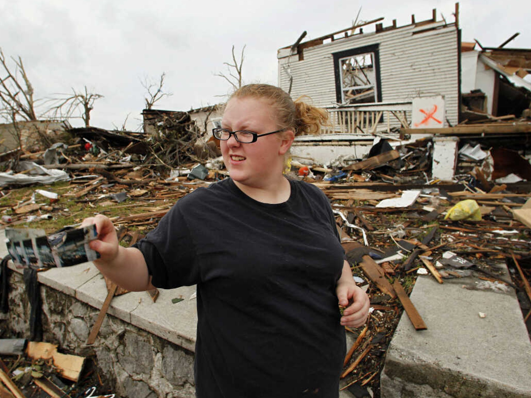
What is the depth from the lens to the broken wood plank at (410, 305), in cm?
209.0
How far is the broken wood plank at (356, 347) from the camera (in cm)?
212.3
